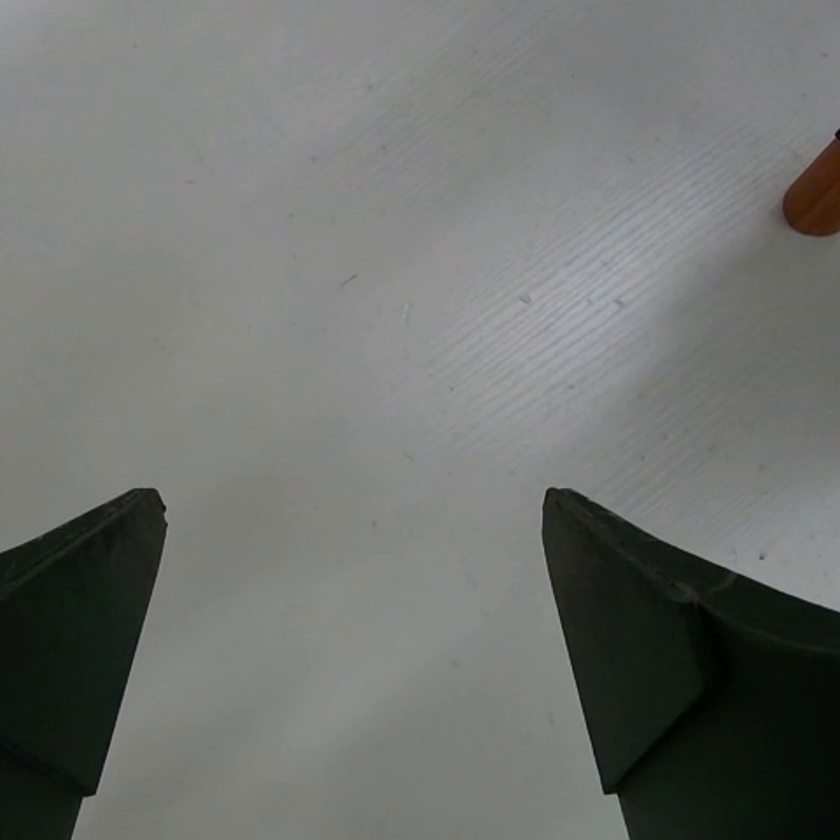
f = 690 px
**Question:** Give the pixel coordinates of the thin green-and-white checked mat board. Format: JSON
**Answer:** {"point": null}

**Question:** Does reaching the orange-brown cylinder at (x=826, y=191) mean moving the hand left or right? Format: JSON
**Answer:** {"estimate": "right"}

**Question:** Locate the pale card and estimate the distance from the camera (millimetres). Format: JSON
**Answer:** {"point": null, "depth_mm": null}

